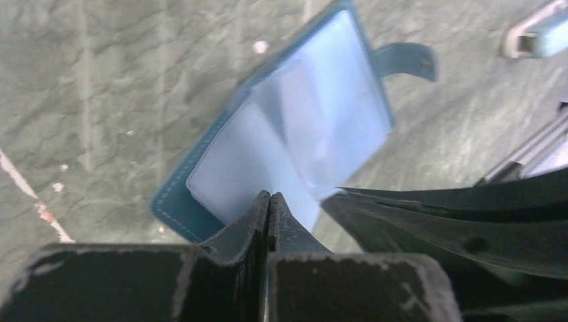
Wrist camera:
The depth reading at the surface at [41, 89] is 10.7 centimetres.
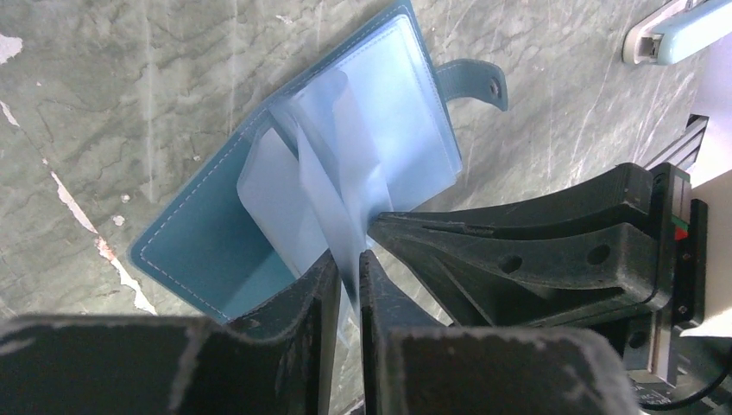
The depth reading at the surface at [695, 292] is 11.0 centimetres.
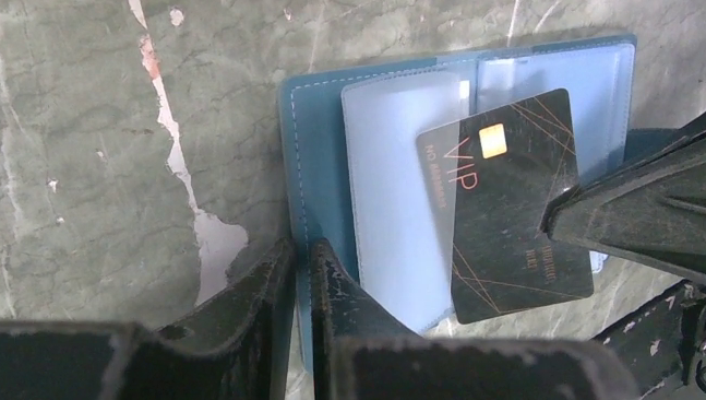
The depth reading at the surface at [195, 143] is 12.7 centimetres.
